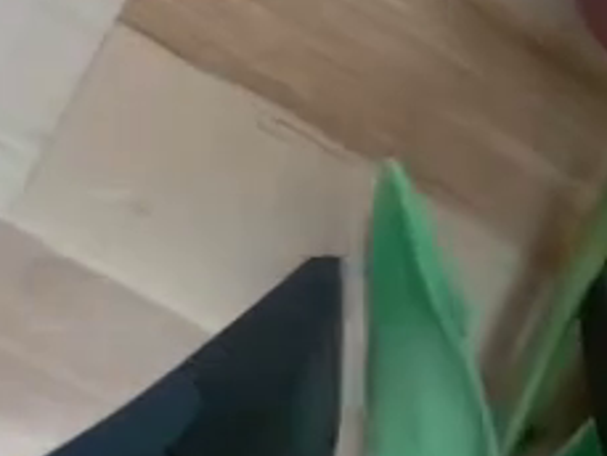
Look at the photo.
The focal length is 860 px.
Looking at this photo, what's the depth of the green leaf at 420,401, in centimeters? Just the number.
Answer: 10.8
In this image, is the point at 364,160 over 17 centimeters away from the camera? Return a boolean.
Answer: False
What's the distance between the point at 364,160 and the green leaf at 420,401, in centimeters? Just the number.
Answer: 3.1
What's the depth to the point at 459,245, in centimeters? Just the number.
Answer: 11.1
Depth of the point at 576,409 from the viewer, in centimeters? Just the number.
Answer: 11.3
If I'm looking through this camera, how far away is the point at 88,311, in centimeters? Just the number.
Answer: 12.7
